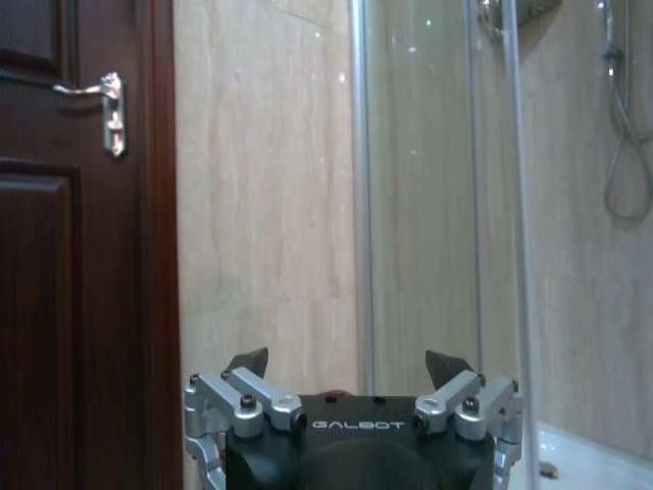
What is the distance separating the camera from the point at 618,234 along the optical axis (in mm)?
1156

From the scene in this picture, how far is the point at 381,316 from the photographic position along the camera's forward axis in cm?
95.8

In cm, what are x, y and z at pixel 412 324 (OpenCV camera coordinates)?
(21.0, 15.0, 86.1)

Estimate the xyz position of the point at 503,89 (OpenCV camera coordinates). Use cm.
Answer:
(35.3, -24.0, 68.3)

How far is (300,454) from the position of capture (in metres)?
0.118

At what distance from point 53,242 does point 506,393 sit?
91.5 cm

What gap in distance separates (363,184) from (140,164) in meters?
0.598

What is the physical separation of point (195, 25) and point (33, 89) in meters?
0.362

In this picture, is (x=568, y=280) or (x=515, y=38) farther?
(x=568, y=280)

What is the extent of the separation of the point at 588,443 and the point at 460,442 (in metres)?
1.485

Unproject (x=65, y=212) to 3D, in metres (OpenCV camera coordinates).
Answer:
(-0.599, -0.056, 0.750)

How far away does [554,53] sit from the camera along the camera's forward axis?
1.327 m

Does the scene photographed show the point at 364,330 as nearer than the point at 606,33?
Yes

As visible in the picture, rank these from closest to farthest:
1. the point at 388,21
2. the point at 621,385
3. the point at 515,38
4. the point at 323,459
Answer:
the point at 323,459, the point at 515,38, the point at 388,21, the point at 621,385

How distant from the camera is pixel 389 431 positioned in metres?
0.124

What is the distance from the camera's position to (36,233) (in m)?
0.725

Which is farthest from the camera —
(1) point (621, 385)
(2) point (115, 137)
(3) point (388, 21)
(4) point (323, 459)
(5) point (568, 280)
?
(5) point (568, 280)

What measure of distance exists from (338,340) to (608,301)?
38.60 inches

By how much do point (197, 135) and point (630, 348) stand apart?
144.4cm

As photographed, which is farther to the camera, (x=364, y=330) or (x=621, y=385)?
(x=621, y=385)

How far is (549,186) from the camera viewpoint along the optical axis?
1339 millimetres

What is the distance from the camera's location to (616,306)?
1156 mm

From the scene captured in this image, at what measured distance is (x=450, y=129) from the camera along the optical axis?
76.4cm
